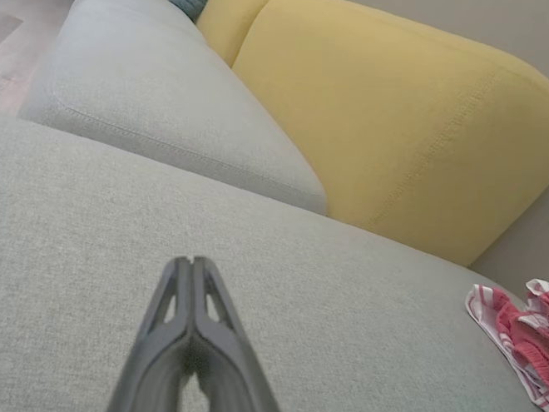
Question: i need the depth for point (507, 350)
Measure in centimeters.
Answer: 46.4 cm

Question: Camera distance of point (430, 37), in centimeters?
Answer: 86.5 cm

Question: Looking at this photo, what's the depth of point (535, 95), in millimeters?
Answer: 747 mm

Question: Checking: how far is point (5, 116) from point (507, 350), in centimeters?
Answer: 57.4 cm

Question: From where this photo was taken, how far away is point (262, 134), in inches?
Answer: 32.9 in

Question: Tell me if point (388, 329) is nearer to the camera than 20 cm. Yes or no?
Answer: no

